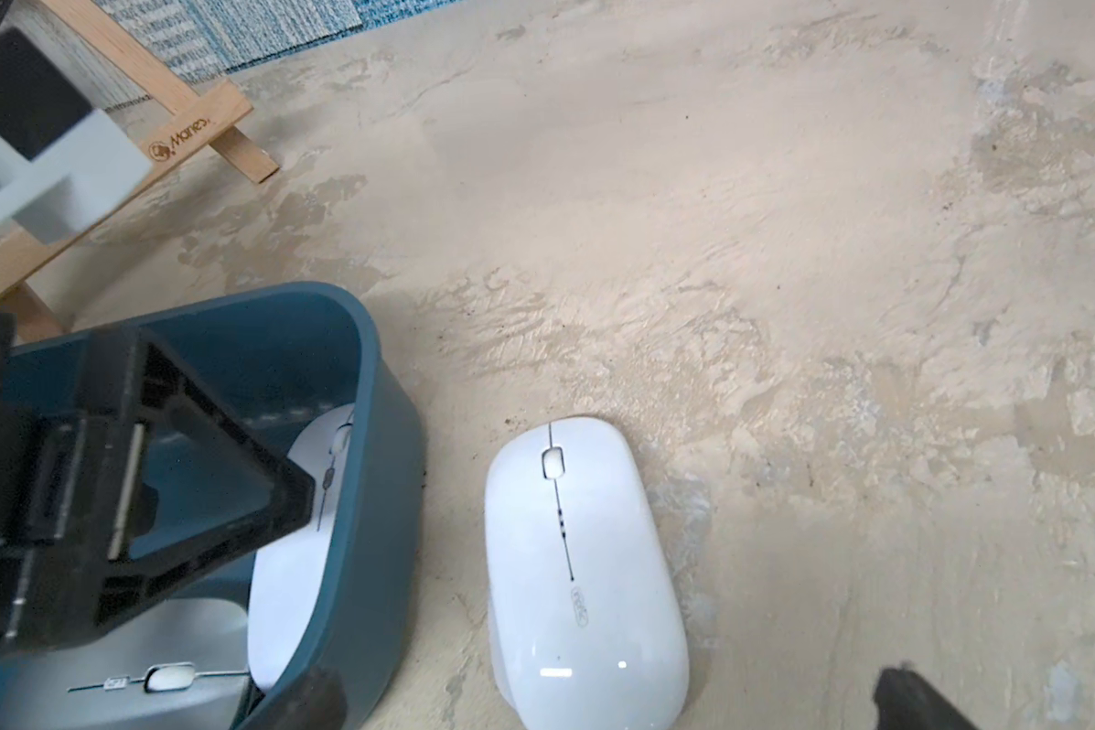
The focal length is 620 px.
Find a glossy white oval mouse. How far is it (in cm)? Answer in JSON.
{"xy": [582, 585], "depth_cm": 19.3}
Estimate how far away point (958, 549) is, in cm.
20.4
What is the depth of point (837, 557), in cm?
21.1
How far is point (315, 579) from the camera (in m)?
0.219
